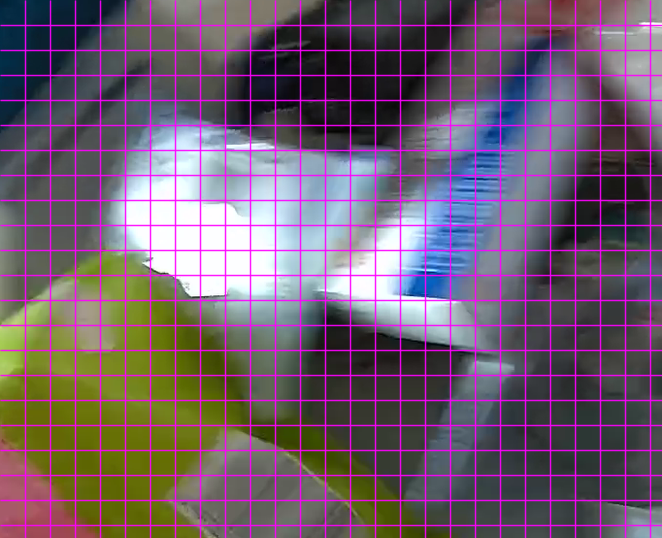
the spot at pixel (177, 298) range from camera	16.8 cm
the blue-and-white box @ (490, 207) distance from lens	13.3 cm
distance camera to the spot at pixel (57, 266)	24.0 cm
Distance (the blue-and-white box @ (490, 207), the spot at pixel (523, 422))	6.9 cm
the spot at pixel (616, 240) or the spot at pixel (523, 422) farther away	the spot at pixel (523, 422)
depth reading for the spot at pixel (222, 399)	14.4 cm
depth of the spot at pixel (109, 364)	13.9 cm
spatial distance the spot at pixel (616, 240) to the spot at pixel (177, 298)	12.1 cm
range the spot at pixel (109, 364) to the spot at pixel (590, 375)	13.7 cm
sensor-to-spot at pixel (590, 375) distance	16.8 cm
